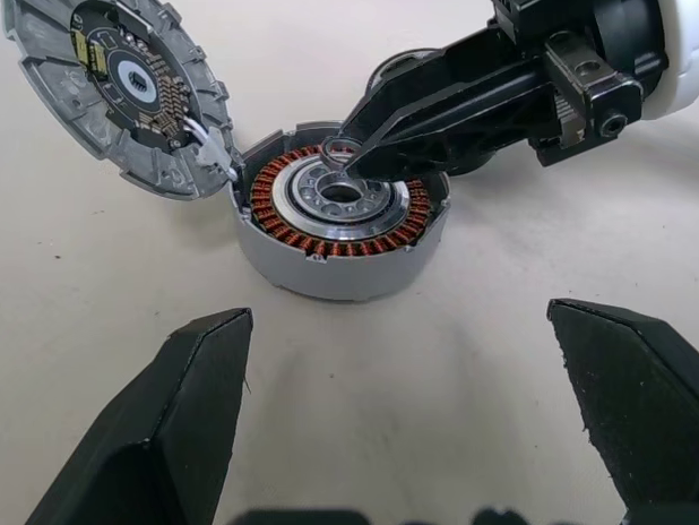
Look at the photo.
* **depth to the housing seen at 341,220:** 7 in
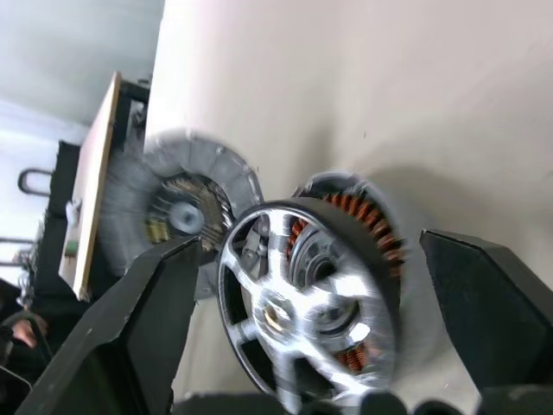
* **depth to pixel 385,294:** 4 in
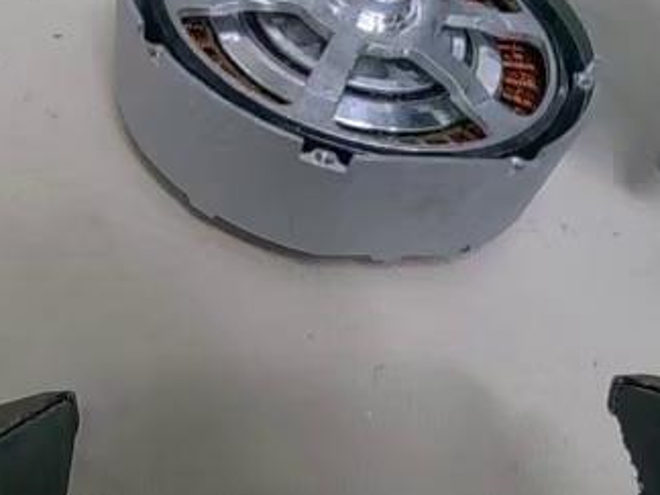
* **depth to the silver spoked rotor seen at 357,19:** 6 in
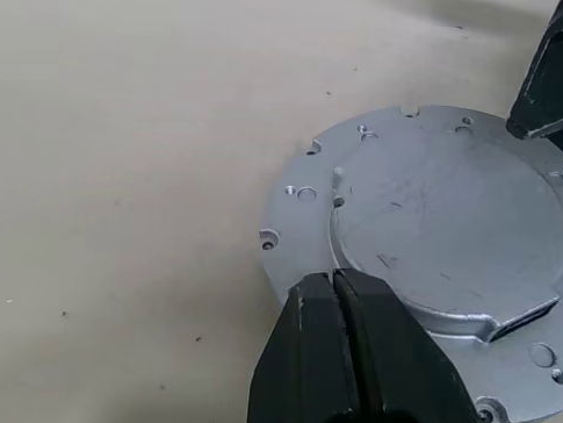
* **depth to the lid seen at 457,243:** 5 in
